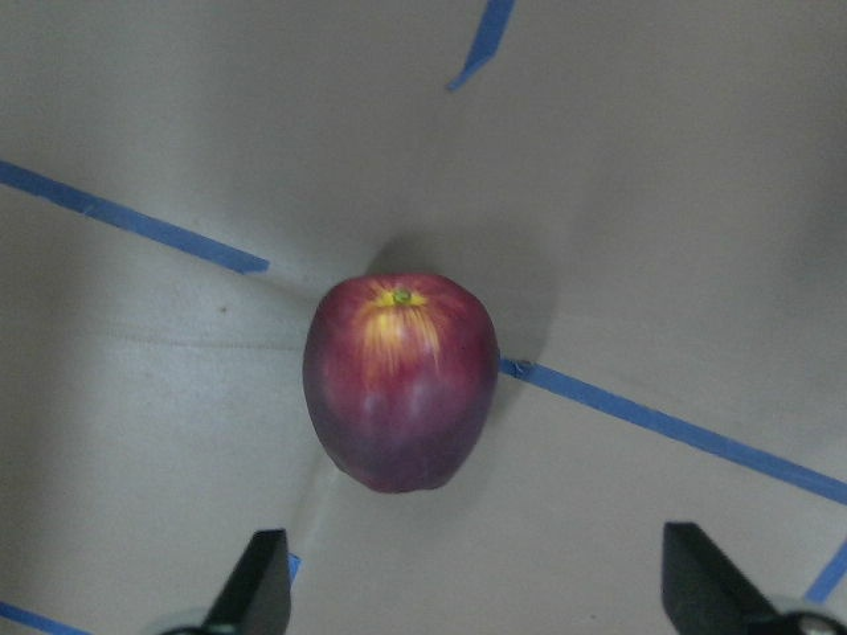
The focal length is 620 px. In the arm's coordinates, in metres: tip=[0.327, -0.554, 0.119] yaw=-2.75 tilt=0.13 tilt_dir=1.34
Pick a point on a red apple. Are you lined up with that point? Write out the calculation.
Red apple: at (401, 357)
Spot straight below the gripper: (472, 436)
Offset right in the image ≈ -0.023 m
Offset up in the image ≈ 0.033 m
Image right, in the arm's axes = (cos(yaw), sin(yaw)) = (cos(-2.75), sin(-2.75)) = (-0.924, -0.382)
Image up, in the arm's axes = (-sin(yaw), cos(yaw)) = (0.382, -0.924)
Move = offset right × image right + offset up × image up = -0.023 × (-0.924, -0.382) + 0.033 × (0.382, -0.924) = (0.034, -0.022) m
Target = tip + move = (0.327, -0.554) + (0.034, -0.022) = (0.361, -0.576) m
Length of the move = √(0.034² + (-0.022)²) = 0.040 m
Lined up (within 0.02 m)? 0.040 ≥ 0.02, so no
